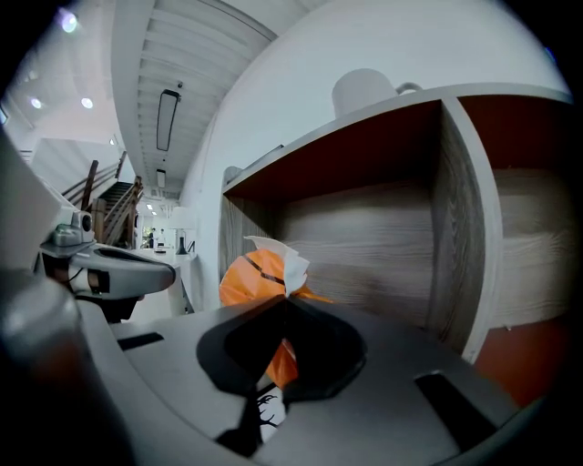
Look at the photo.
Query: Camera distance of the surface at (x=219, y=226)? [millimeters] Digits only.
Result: 233
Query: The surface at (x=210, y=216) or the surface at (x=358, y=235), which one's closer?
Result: surface at (x=358, y=235)
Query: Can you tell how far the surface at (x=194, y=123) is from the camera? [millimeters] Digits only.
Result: 1428
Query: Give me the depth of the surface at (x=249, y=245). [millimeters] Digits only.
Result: 277
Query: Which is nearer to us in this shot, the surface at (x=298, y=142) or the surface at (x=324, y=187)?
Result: surface at (x=298, y=142)
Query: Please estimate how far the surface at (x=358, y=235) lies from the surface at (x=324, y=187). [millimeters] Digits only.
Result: 91
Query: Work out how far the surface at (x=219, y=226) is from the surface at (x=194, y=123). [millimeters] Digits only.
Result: 2295
